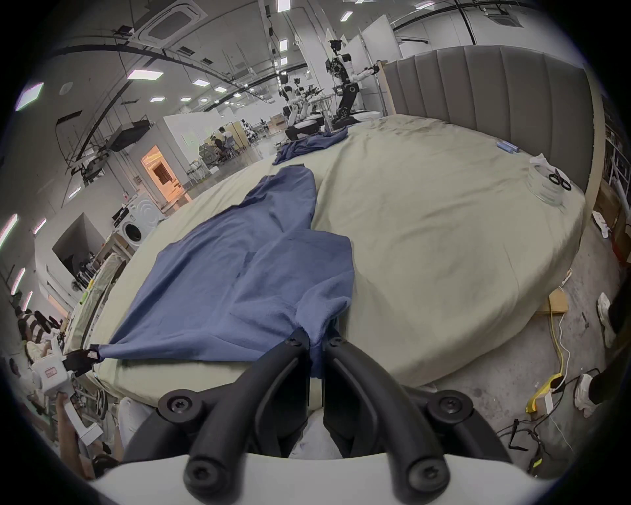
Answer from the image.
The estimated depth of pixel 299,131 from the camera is 339.3 centimeters.
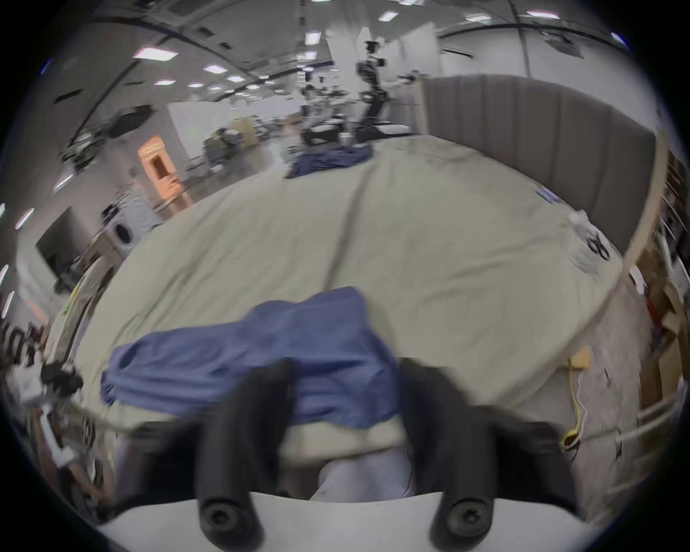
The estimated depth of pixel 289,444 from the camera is 16.5 centimeters.
